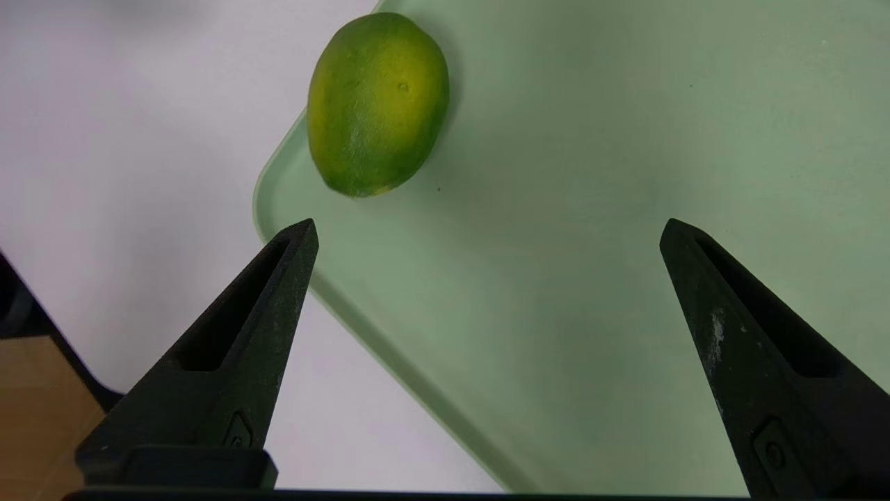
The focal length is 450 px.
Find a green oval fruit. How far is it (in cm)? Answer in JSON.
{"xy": [378, 85], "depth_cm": 18.5}
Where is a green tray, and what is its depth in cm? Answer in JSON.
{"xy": [647, 112], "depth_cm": 20.8}
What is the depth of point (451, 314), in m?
0.233
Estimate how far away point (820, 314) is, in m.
0.183
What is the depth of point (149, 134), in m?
0.308
